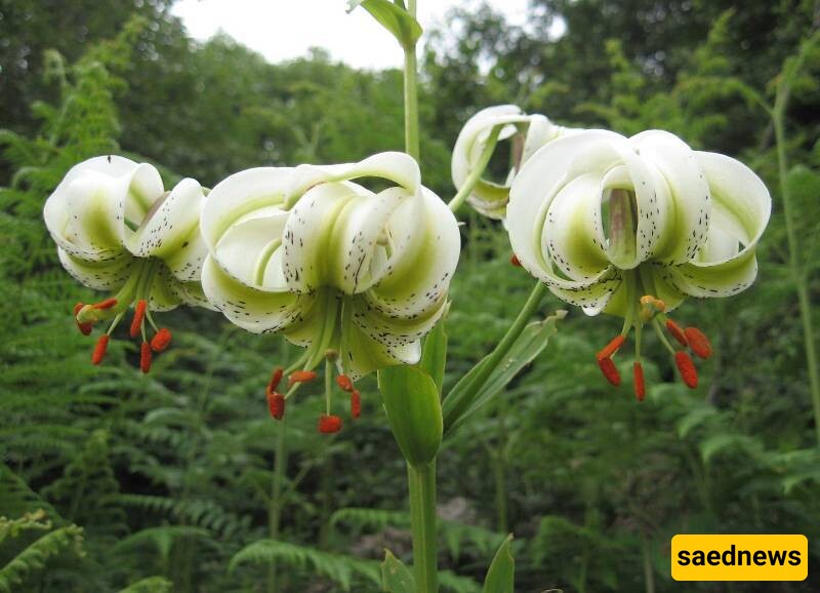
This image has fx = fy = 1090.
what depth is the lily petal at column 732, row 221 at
Roughly 0.294 m.

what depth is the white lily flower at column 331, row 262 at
Roughly 0.276 m.

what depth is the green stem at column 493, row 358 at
Roughly 0.334 m.

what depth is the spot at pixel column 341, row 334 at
Roughly 0.302 m.

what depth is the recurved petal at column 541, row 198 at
Roughly 0.289 m.

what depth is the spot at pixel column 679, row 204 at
Roughly 0.278 m.

